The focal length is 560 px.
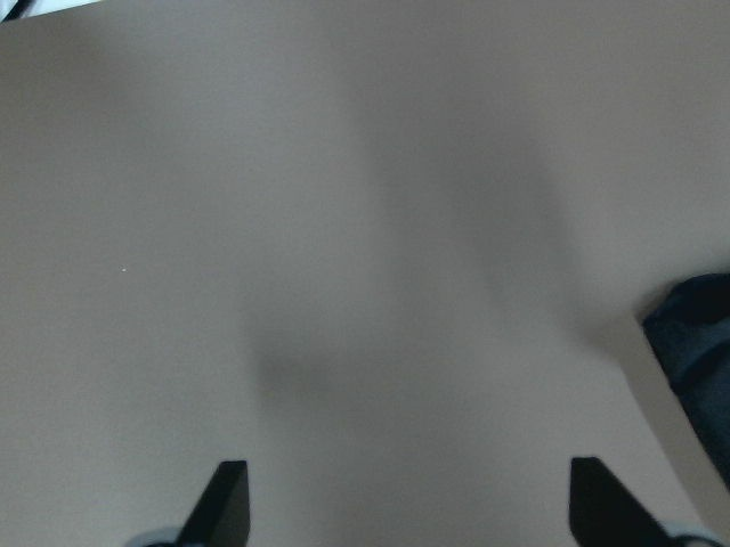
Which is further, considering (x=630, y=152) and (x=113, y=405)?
(x=630, y=152)

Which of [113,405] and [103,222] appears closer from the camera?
[113,405]

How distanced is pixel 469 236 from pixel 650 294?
0.091 meters

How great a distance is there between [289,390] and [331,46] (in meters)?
0.180

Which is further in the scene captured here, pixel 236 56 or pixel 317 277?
pixel 236 56

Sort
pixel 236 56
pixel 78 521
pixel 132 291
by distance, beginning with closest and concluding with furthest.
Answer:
pixel 78 521, pixel 132 291, pixel 236 56

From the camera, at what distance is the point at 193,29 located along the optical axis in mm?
292

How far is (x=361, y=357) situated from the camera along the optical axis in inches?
9.77

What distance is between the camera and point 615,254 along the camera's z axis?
272 mm

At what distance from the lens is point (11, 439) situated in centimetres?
22.9

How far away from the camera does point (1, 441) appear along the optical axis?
229 mm

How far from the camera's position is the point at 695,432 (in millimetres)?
248

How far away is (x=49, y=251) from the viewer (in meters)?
0.253

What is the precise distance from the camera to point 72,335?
0.243m

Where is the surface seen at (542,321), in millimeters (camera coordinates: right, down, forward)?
(59, 22, 259)

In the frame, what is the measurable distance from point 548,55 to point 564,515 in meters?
0.232

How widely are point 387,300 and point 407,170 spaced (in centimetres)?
6.8

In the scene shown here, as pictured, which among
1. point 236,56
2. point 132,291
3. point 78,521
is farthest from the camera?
point 236,56

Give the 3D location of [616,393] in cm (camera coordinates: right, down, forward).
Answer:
(9.1, 5.4, 25.1)

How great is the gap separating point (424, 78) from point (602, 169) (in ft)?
0.342

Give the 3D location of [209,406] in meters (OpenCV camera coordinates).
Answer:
(-0.088, 0.057, 0.238)

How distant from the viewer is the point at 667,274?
27.0 cm
